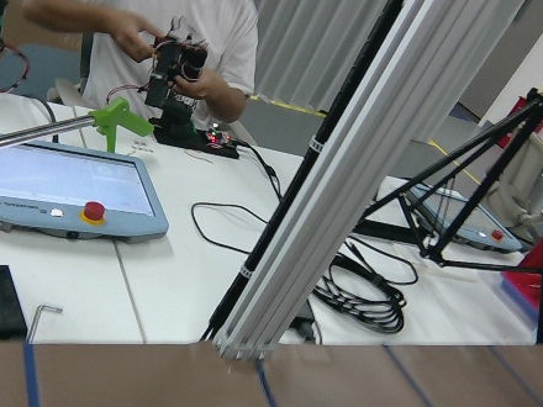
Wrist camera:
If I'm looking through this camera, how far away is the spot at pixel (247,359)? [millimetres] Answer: About 645 millimetres from the camera.
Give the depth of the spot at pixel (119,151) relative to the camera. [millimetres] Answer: Around 1072 millimetres.
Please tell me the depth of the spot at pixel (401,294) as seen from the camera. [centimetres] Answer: The depth is 106.7 centimetres.
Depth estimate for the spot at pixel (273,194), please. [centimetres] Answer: Approximately 122.2 centimetres.
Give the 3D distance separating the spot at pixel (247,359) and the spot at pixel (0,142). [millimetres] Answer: That's roughly 477 millimetres.
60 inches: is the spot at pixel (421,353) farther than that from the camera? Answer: Nope.
